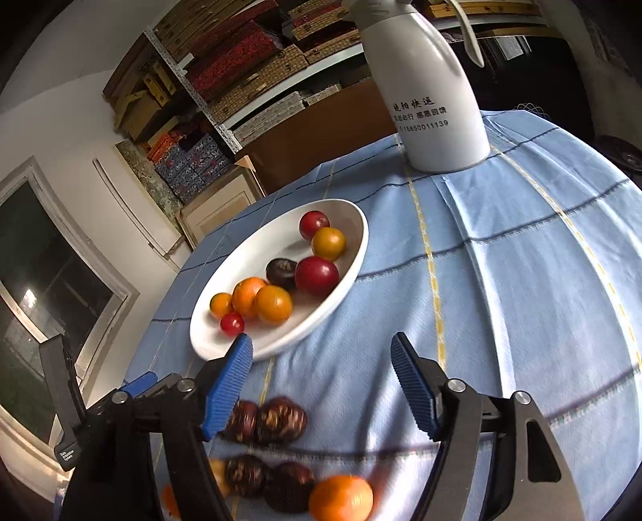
How much distance separates the camera from the surface at x=270, y=290? -> ~9 inches
How much distance separates the camera from the surface at x=387, y=258? -> ~10 inches
How much distance separates the camera from the surface at x=370, y=301? -> ~9 inches
How much distance separates the camera from the surface at x=270, y=115? -> ~40 inches
How much distance separates the camera from the surface at x=380, y=85? -> ~11 inches
How much distance separates the camera from the surface at x=515, y=185? -> ~8 inches
